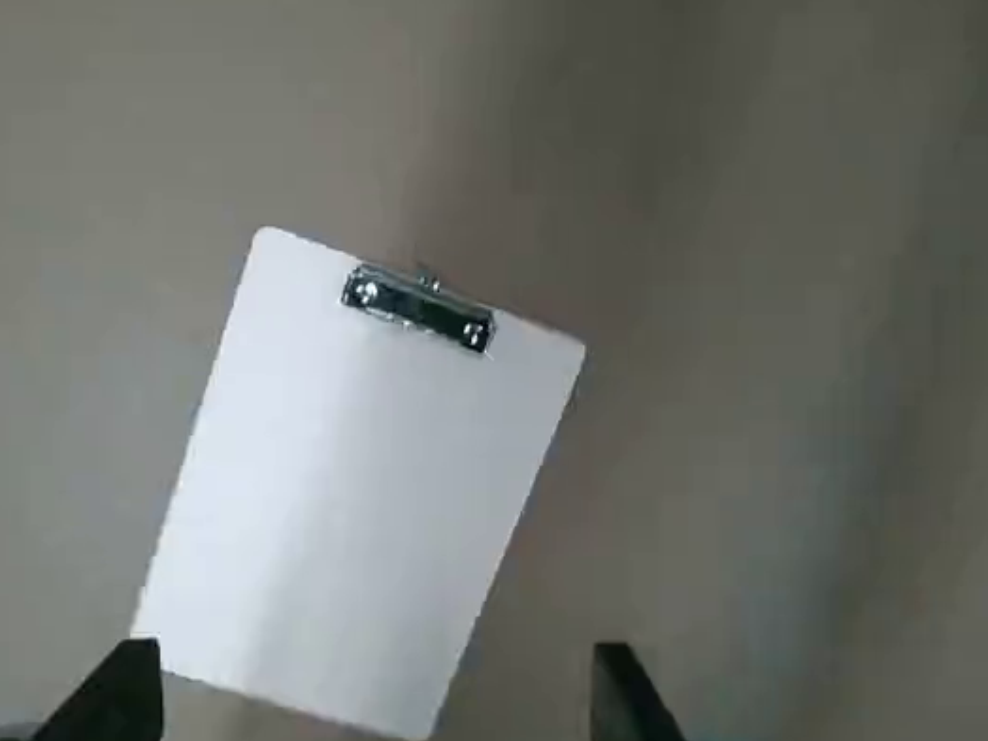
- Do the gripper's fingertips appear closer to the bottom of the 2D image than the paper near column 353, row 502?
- yes
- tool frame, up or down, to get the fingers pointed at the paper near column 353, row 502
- down
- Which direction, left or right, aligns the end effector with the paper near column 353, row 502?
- left
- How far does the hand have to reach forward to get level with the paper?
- approx. 0.328 m
